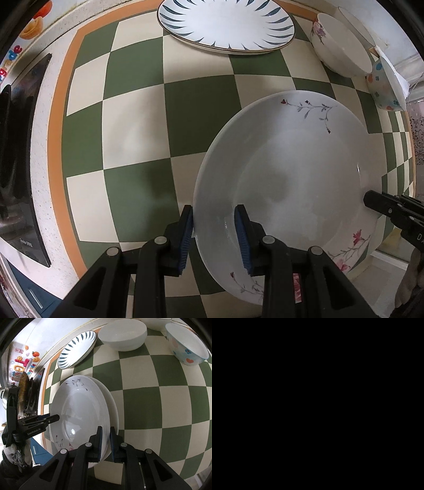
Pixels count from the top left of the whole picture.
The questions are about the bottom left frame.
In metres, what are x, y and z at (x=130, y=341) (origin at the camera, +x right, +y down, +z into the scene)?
(0.045, -0.121, 0.107)

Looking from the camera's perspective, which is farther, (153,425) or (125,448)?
(153,425)

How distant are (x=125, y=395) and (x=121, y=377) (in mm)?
40

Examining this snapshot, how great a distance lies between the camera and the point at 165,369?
12.1 cm

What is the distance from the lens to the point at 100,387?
0.132m

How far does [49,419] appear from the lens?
0.167 m

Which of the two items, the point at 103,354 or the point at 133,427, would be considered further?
the point at 103,354

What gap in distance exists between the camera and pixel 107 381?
176mm

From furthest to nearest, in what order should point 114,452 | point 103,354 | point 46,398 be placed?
point 46,398, point 103,354, point 114,452

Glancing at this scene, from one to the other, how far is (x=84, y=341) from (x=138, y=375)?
249 mm

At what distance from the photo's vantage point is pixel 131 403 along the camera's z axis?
15.0 cm

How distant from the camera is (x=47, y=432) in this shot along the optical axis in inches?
11.05

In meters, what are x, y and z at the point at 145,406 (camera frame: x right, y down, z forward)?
(0.074, -0.001, 0.138)

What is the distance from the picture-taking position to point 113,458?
2.64 inches

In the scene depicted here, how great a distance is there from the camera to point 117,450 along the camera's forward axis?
0.235 feet

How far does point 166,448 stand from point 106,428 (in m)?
0.126

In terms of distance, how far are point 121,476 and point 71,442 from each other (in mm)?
155
